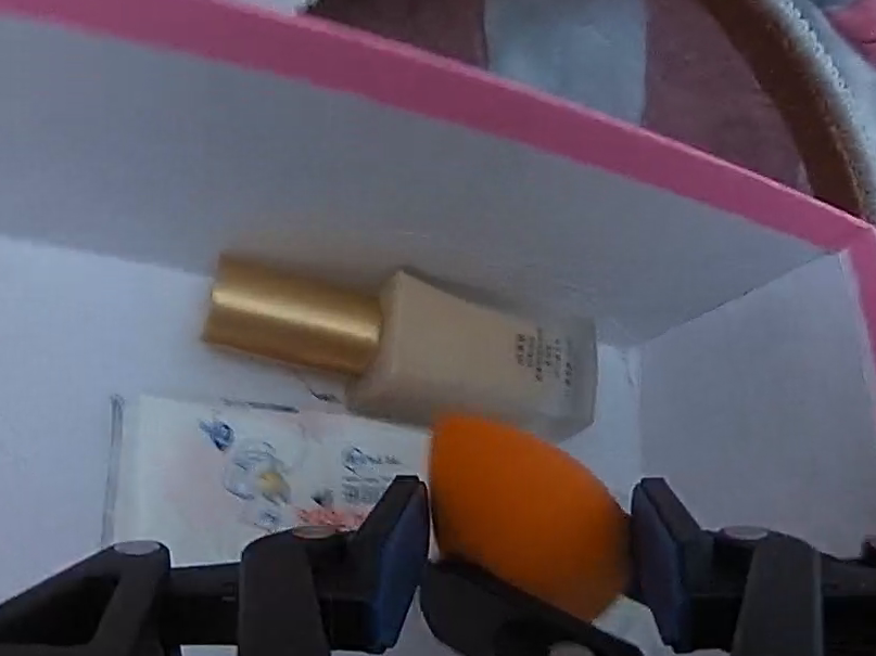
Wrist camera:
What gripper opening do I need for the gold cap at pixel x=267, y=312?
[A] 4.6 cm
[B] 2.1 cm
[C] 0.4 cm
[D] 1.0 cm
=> [B]
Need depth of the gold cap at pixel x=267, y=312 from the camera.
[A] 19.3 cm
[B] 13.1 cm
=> [A]
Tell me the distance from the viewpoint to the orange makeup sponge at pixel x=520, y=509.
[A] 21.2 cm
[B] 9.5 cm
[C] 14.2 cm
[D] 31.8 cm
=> [C]
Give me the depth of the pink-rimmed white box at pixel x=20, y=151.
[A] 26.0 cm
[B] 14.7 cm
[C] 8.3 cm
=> [B]
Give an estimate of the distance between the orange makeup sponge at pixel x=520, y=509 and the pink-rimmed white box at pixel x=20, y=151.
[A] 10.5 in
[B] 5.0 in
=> [B]
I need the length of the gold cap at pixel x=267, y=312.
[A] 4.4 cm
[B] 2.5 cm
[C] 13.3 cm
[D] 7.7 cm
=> [A]
